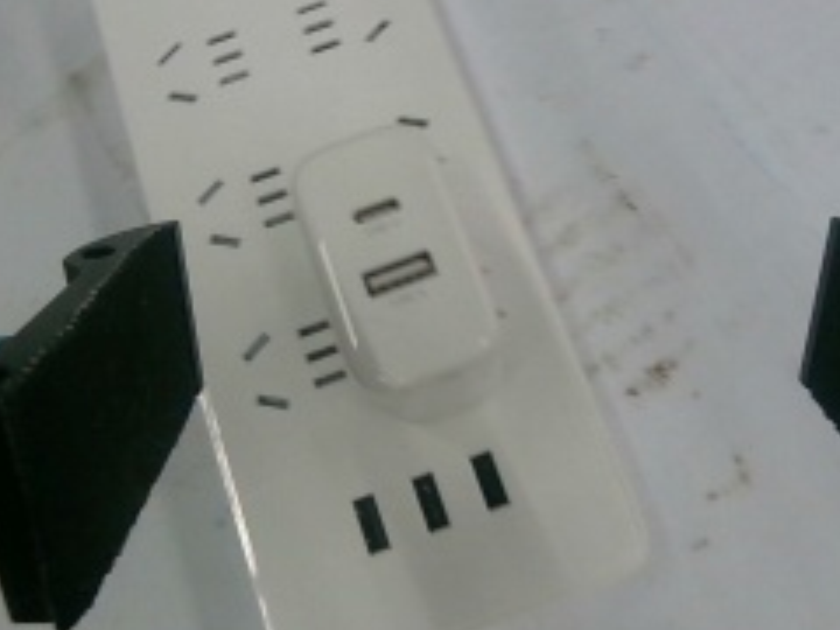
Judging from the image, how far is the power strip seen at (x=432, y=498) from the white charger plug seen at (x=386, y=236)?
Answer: About 6.7 cm.
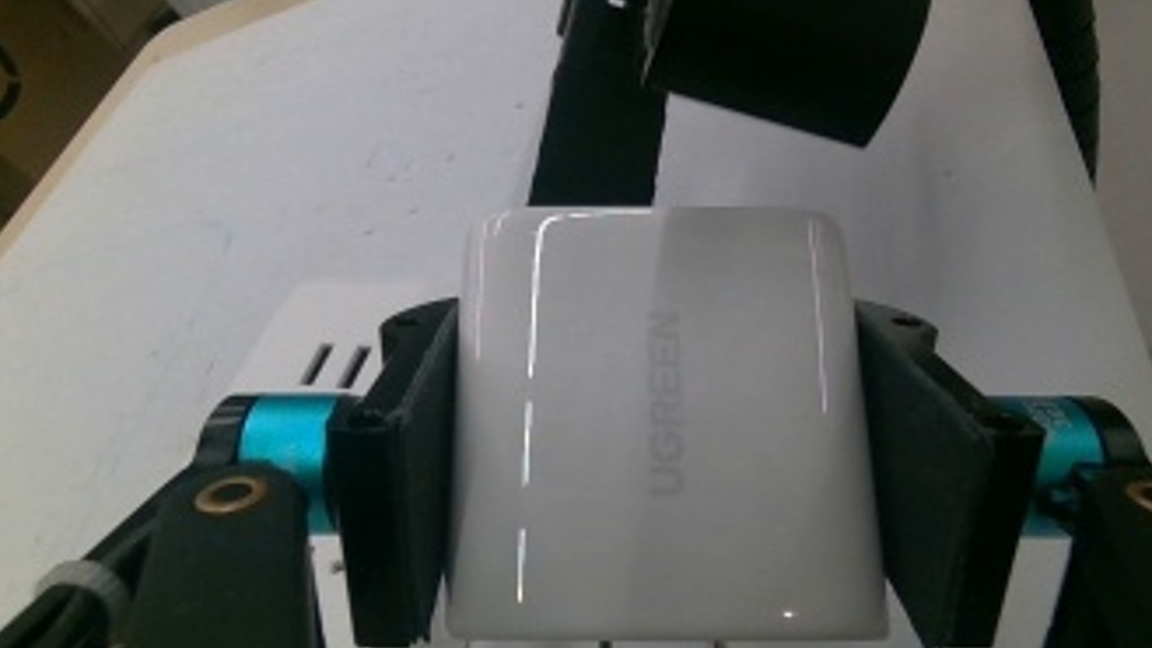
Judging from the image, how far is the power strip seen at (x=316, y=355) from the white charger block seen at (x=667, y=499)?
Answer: About 15.5 cm.
